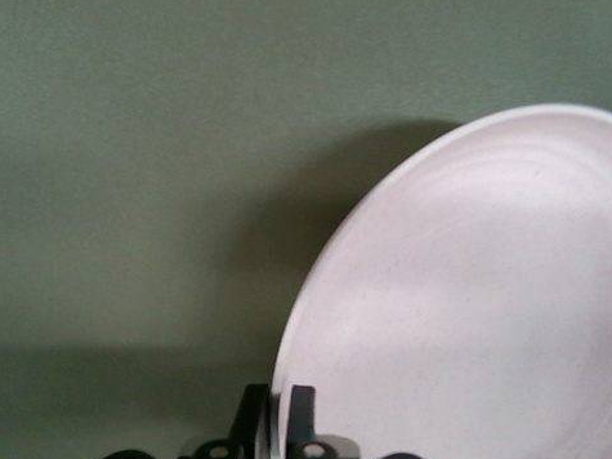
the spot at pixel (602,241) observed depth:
19.4 centimeters
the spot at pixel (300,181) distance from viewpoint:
19.1 centimeters
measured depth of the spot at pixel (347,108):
19.1 centimeters
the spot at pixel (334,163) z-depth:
19.3 centimeters
